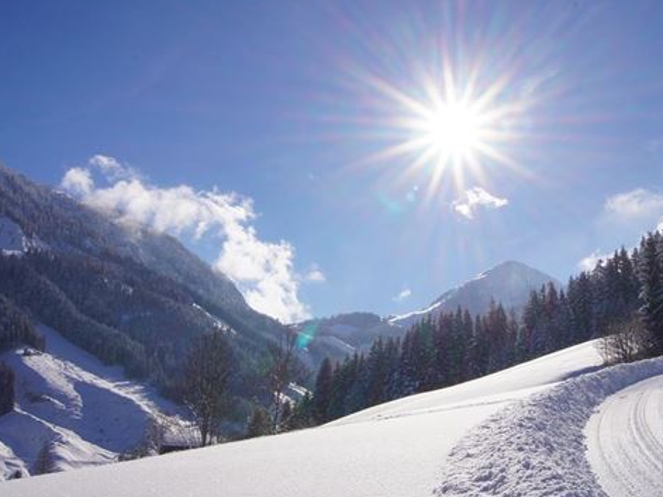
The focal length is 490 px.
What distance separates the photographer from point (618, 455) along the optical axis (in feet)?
26.6

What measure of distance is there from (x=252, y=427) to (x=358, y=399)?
38.8 m

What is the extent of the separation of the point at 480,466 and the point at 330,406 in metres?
75.1

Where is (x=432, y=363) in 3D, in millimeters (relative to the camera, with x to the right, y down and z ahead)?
(15603, 17813, 74391)

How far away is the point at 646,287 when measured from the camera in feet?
130

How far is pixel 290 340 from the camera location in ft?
111

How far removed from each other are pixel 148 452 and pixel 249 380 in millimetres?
20043

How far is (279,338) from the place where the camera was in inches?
1460

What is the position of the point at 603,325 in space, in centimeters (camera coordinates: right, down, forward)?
(4016, 1150, 6963)

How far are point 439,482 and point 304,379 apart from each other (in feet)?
101

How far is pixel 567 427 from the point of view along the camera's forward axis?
34.9 feet

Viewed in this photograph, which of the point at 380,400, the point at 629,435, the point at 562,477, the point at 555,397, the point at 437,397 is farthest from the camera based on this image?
the point at 380,400

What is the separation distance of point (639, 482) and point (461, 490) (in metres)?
2.64

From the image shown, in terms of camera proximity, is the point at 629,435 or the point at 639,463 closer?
the point at 639,463

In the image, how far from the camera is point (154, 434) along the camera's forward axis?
46.4 m

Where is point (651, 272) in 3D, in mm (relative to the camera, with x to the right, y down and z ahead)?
(27071, 2048, 39677)

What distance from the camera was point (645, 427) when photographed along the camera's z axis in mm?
9964

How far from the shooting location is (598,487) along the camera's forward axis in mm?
6319

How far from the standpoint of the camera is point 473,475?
708 cm

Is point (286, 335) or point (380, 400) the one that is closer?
point (286, 335)

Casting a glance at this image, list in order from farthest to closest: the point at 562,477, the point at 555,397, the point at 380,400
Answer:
the point at 380,400 > the point at 555,397 > the point at 562,477

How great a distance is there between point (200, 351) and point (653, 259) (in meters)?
37.2

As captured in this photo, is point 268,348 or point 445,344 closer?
point 268,348
